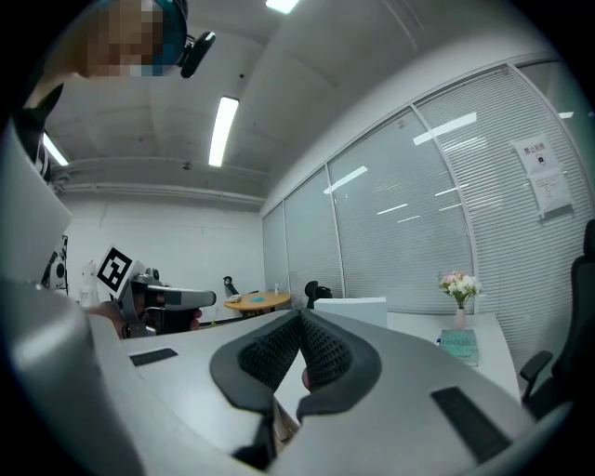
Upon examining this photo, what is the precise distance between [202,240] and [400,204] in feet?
11.59

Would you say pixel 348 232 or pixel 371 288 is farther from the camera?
pixel 348 232

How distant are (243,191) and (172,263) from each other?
2335mm

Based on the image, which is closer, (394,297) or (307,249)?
(394,297)

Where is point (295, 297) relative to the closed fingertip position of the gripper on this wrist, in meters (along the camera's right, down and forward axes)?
(-0.041, 0.849, 2.058)

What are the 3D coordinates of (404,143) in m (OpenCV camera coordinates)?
(0.902, -0.822, 0.882)

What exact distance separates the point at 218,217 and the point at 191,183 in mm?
1041

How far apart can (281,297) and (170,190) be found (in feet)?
9.81

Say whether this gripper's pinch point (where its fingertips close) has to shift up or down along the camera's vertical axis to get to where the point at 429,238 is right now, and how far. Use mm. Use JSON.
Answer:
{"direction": "up", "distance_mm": 69}

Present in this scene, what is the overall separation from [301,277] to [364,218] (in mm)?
1234

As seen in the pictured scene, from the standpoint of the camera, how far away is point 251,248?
130.47 inches

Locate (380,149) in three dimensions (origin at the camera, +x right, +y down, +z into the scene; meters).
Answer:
(0.772, -0.857, 1.074)

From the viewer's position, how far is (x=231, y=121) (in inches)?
52.47

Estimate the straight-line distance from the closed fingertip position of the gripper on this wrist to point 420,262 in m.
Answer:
1.17

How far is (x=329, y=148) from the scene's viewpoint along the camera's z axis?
5.239 ft

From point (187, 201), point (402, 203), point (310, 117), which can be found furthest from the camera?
point (187, 201)

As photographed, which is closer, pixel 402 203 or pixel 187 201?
pixel 402 203

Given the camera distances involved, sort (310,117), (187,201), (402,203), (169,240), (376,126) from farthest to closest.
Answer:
1. (187,201)
2. (169,240)
3. (310,117)
4. (376,126)
5. (402,203)

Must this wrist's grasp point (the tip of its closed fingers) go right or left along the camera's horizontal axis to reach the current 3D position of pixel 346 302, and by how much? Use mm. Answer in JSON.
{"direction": "right", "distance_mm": 175}

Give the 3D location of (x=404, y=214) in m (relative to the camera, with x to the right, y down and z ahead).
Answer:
(0.835, -0.207, 0.942)

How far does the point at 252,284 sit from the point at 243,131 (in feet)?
10.76

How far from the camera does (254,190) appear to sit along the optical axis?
3437 mm

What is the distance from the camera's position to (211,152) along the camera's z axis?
174.3 centimetres

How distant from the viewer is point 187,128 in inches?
75.21

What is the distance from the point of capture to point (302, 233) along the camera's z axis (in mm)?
2048

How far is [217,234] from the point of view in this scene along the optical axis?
301.2 cm

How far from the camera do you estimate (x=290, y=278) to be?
2.30 metres
